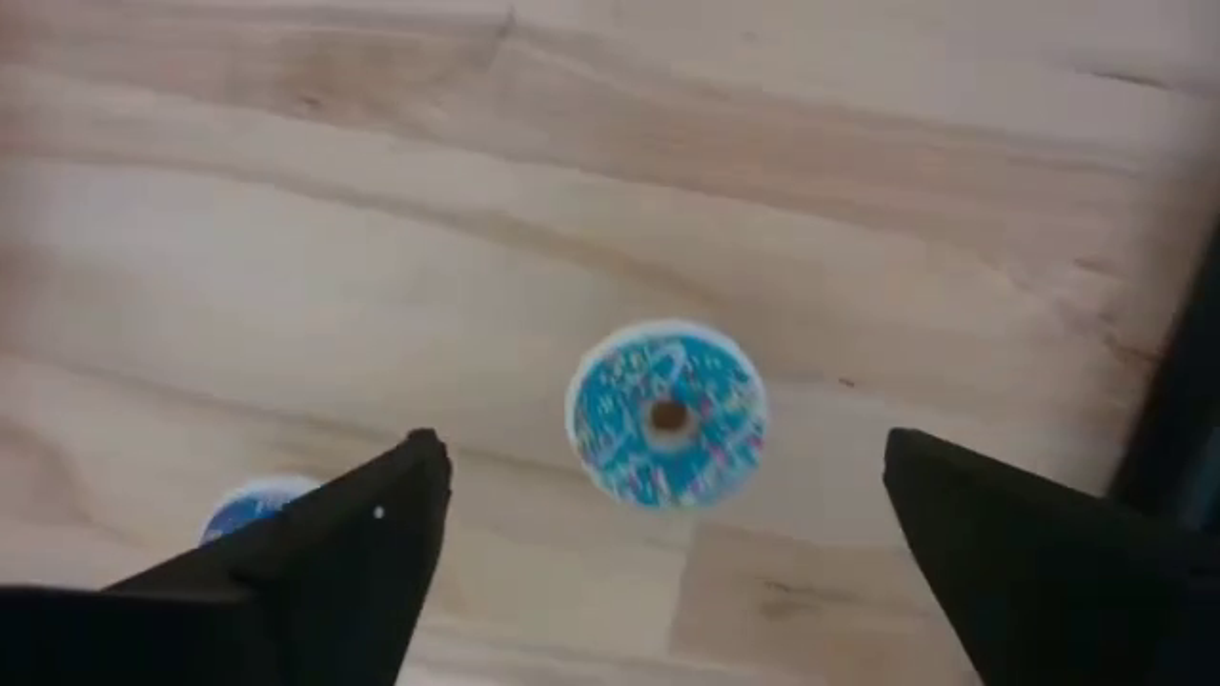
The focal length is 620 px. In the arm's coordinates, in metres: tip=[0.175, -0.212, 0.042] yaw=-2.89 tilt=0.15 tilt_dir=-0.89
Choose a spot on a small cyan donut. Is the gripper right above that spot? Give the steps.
Small cyan donut: pixel (666, 420)
Going straight down, the gripper lands at: (669, 391)
Gap right in the image ≈ -0.001 m
Gap up in the image ≈ -0.007 m
Image right, in the arm's axes = (cos(yaw), sin(yaw)) = (cos(-2.89), sin(-2.89)) = (-0.969, -0.249)
Image up, in the arm's axes = (-sin(yaw), cos(yaw)) = (0.249, -0.969)
Move = gap right · image right + gap up · image up = -0.001 · (-0.969, -0.249) + (-0.007) · (0.249, -0.969) = (-0.001, 0.007) m
New position = tip + move = (0.175, -0.212) + (-0.001, 0.007) = (0.174, -0.205) m
Distance to move = √((-0.001)² + 0.007²) = 0.007 m
Lined up (within 0.02 m)? 0.007 < 0.02, so yes
